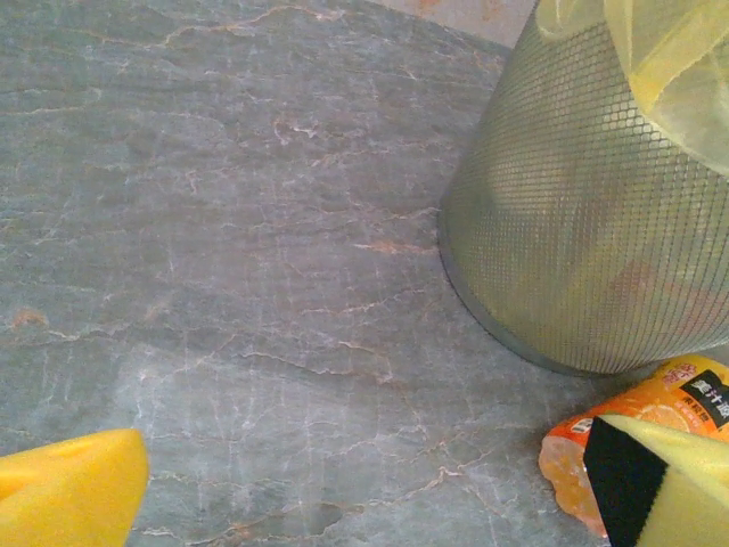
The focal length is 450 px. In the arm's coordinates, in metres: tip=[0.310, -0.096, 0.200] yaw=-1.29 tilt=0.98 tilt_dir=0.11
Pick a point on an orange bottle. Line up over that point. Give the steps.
Orange bottle: at (624, 403)
Where the gripper would land: (288, 492)
Offset right in the picture ≈ 0.195 m
Offset up in the picture ≈ 0.048 m
Picture right, in the arm's axes = (cos(yaw), sin(yaw)) = (cos(-1.29), sin(-1.29)) = (0.277, -0.961)
Picture up, in the arm's axes = (-sin(yaw), cos(yaw)) = (0.961, 0.277)
Move = offset right × picture right + offset up × picture up = 0.195 × (0.277, -0.961) + 0.048 × (0.961, 0.277) = (0.100, -0.174) m
Target = tip + move = (0.310, -0.096) + (0.100, -0.174) = (0.410, -0.270) m
Length of the move = √(0.100² + (-0.174)²) = 0.201 m
Lined up before the move (within 0.02 m)? 0.201 ≥ 0.02, so no
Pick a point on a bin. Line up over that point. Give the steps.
Bin: at (568, 228)
Where the gripper would land: (288, 492)
Offset right in the picture ≈ 0.122 m
Offset up in the picture ≈ 0.115 m
Picture right, in the arm's axes = (cos(yaw), sin(yaw)) = (cos(-1.29), sin(-1.29)) = (0.277, -0.961)
Picture up, in the arm's axes = (-sin(yaw), cos(yaw)) = (0.961, 0.277)
Move = offset right × picture right + offset up × picture up = 0.122 × (0.277, -0.961) + 0.115 × (0.961, 0.277) = (0.144, -0.085) m
Target = tip + move = (0.310, -0.096) + (0.144, -0.085) = (0.454, -0.181) m
Length of the move = √(0.144² + (-0.085)²) = 0.167 m
Lined up before the move (within 0.02 m)? 0.167 ≥ 0.02, so no
